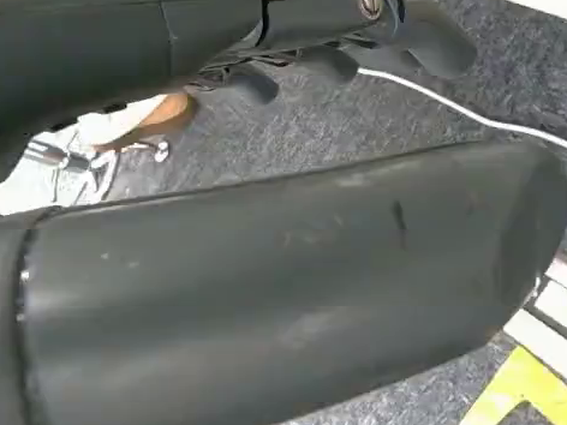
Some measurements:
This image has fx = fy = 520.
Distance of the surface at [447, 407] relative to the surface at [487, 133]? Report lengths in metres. 0.368 metres
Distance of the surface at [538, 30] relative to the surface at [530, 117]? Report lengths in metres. 0.129 metres
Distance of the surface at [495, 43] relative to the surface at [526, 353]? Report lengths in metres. 0.429 metres
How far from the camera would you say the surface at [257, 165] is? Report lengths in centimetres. 96.1 centimetres
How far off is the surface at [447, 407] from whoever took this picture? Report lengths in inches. 25.6 inches
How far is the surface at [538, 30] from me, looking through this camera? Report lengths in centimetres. 67.2 centimetres
